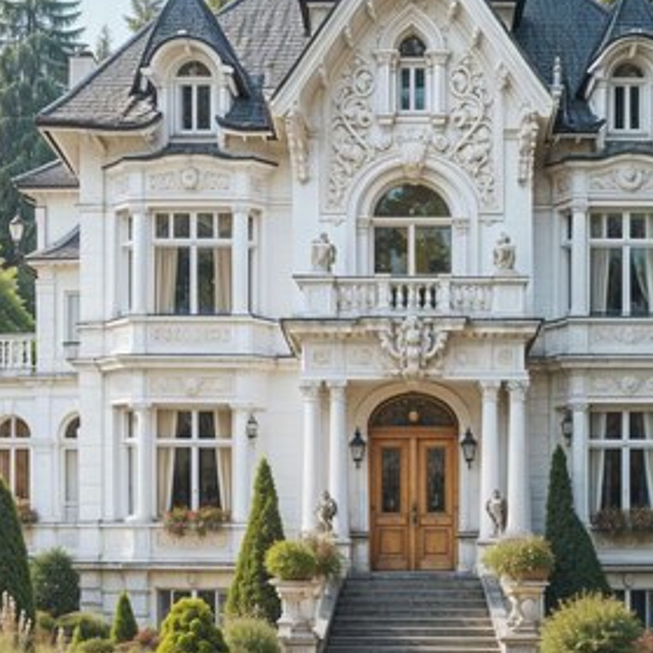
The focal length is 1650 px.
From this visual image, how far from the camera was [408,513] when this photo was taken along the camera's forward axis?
34.1 m

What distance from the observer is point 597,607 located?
24397mm

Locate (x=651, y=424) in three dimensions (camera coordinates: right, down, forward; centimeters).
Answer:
(682, 206, 3420)

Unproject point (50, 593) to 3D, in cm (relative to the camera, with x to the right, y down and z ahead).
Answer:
(-552, 535, 3313)

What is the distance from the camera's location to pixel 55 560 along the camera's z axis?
3344 cm

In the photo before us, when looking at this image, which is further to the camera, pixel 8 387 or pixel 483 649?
pixel 8 387

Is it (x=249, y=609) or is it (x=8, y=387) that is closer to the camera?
(x=249, y=609)

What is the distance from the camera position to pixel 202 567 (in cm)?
3387

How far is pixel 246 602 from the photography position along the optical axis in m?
29.9

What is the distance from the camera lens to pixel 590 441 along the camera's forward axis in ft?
112

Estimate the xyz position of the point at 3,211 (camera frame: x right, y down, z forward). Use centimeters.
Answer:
(-1271, -450, 6600)

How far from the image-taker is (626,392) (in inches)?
1330

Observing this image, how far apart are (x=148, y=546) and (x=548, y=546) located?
9.35 m

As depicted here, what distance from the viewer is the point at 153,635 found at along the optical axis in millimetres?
30769

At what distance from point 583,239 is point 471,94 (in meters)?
3.80

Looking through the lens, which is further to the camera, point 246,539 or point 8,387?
point 8,387

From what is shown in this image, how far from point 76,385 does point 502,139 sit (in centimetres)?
1089

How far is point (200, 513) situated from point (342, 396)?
3.92 meters

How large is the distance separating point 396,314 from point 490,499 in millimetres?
4076

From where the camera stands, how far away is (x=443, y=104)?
3434 cm

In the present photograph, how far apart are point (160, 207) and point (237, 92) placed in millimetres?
2946
